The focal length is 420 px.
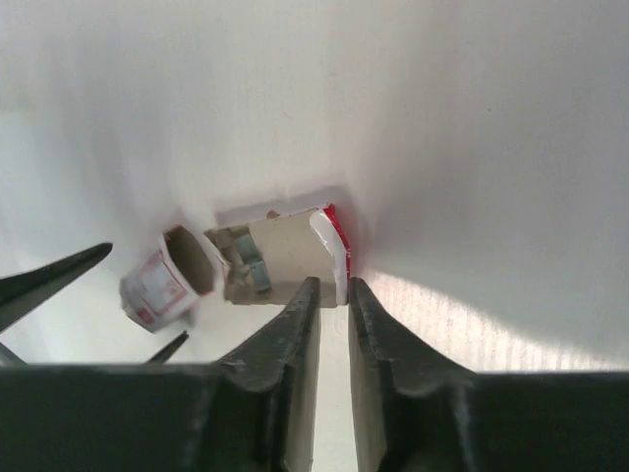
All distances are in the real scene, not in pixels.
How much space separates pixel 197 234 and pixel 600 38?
18.6 cm

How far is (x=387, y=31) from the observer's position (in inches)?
5.01

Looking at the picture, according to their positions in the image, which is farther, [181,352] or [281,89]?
[181,352]

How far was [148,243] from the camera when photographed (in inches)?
10.07

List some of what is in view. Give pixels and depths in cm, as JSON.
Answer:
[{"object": "sleeve", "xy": [160, 283], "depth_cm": 22.6}]

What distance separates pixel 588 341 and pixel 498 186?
5.2 cm

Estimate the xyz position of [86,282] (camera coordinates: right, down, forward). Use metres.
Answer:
(-0.174, 0.036, 0.332)

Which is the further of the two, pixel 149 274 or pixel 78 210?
pixel 78 210

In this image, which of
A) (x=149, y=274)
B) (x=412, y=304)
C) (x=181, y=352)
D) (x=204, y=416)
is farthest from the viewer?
(x=181, y=352)

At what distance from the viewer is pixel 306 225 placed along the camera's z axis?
0.543 ft

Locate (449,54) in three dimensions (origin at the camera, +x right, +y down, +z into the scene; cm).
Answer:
(3.9, -5.2, 11.8)

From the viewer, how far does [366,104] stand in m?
0.14

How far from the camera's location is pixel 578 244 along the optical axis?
11.1 cm

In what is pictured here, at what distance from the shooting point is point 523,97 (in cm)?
10.9

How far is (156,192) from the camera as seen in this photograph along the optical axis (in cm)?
23.3

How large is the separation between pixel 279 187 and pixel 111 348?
248 millimetres

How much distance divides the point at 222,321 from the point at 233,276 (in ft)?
0.14

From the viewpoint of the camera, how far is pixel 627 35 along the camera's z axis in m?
0.09
